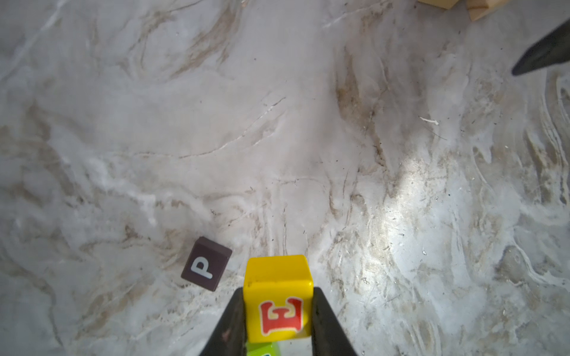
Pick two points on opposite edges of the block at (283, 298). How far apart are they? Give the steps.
Real size ≈ 2.9 cm
Edges: (244, 301), (312, 296)
Size in the image = sqrt((312 - 244)^2 + (301 - 296)^2) = 68 px
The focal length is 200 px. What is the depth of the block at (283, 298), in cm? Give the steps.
Distance = focal length * real size / size in the image = 200 * 2.9 / 68 = 8.5 cm
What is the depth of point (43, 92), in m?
0.156
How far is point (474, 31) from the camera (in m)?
0.175
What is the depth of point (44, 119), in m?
0.157
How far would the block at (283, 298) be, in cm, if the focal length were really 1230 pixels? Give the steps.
Distance = focal length * real size / size in the image = 1230 * 2.9 / 68 = 52.5 cm
